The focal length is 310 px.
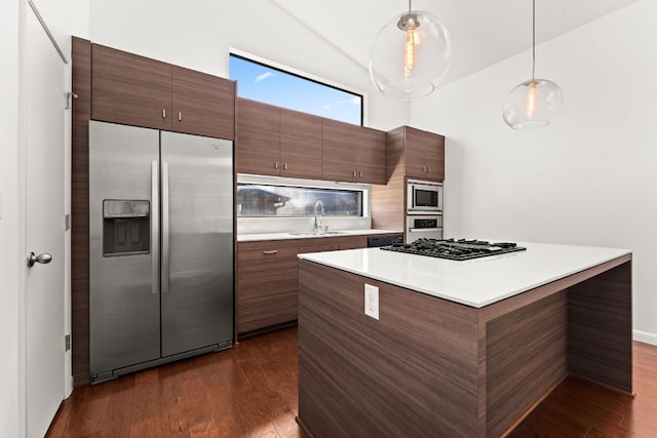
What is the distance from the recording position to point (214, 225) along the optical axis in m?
2.49

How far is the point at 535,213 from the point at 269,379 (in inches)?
126

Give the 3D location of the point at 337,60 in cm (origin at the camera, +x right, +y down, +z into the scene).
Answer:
(12, -218, 421)

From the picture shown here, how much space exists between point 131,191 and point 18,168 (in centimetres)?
85

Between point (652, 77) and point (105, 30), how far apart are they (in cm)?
474

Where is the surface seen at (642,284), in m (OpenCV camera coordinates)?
(2.80, 0.59, 2.75)

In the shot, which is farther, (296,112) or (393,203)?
(393,203)

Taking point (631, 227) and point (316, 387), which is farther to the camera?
point (631, 227)

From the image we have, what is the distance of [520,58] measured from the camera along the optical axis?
352cm

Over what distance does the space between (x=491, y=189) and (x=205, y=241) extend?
335 cm

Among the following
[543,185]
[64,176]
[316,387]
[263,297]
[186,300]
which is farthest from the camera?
[543,185]

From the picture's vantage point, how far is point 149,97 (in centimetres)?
226

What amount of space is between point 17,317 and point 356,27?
399 centimetres

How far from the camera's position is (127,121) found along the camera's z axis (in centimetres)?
218

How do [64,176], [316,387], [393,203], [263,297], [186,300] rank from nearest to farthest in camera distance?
[316,387] → [64,176] → [186,300] → [263,297] → [393,203]

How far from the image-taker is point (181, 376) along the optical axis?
214 centimetres

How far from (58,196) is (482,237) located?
4.16 meters

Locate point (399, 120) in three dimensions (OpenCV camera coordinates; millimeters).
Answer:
(1123, -1551, 4836)

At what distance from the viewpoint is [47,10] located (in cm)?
162

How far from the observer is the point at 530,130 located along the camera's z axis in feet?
11.2

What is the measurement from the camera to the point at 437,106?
450 cm

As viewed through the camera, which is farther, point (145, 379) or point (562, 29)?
point (562, 29)

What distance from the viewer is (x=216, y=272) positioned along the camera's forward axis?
2508 mm
